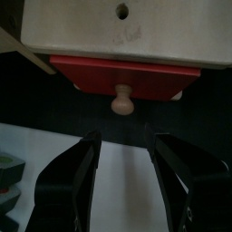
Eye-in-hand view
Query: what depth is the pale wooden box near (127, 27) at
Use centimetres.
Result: It's roughly 10.9 centimetres from the lens.
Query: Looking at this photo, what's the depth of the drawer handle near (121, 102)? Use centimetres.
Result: Approximately 16.2 centimetres.
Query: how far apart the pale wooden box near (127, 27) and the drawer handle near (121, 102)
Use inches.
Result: Around 2.6 inches, point to point.
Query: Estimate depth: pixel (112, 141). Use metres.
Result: Roughly 0.216 metres.
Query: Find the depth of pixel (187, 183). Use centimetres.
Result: 7.8 centimetres.
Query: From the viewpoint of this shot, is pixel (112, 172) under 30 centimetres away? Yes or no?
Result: yes
